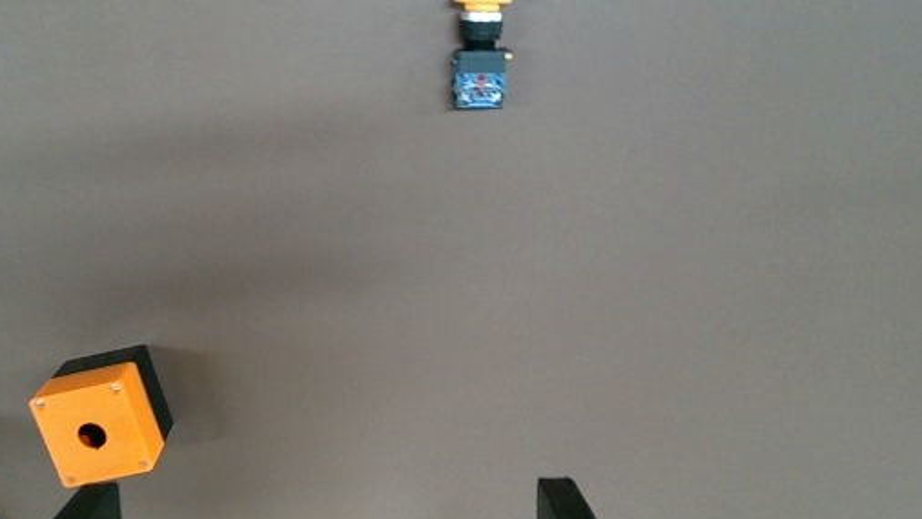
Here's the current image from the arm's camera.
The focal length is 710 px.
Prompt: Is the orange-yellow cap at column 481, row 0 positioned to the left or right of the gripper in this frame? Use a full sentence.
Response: With respect to the fingers, the orange-yellow cap at column 481, row 0 is located on the right.

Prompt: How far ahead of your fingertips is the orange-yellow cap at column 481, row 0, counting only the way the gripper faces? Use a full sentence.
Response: The along-axis distance from the fingertips to the orange-yellow cap at column 481, row 0 works out to 323 millimetres.

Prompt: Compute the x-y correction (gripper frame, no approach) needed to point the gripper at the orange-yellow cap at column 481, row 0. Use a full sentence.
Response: In the gripper frame, pointing the fingers straight at the orange-yellow cap at column 481, row 0 calls for a shift of 84 millimetres right and 179 millimetres up.

